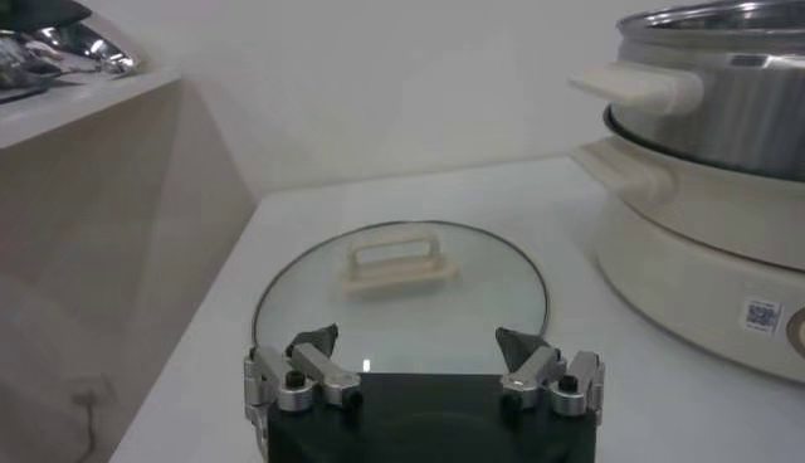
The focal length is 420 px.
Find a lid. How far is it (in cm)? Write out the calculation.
Pixel: (418, 284)
Endpoints: (263, 297), (547, 297)
Span in the image = 547 - 263 = 284 px
True span: about 27.9 cm
Distance from the camera = focal length * true span / span in the image = 420 * 27.9 / 284 = 41.3 cm
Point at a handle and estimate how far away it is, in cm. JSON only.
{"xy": [658, 91], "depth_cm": 24.0}
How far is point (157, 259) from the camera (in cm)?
72.3
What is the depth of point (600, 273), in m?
0.404
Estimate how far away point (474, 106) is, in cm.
62.2
